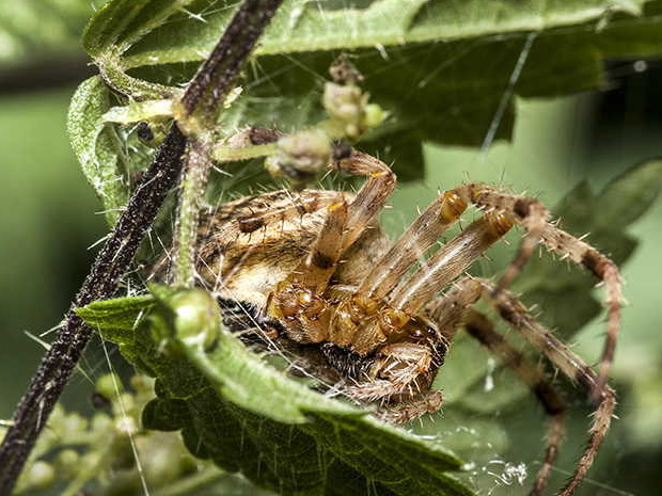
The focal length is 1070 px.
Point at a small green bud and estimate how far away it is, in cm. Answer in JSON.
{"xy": [301, 156], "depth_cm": 4.3}
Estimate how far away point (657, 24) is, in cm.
5.9
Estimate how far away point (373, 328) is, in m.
0.053
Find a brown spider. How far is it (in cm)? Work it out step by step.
Position in the image: (388, 306)
Opposite edges: (202, 229), (609, 364)
Apparent size = √((609 − 202)² + (364 − 229)²) = 429 px
True size ≈ 2.1 cm
Depth = focal length × true size ÷ apparent size = 1070 × 2.1 ÷ 429 = 5.2 cm
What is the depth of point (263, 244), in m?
0.053
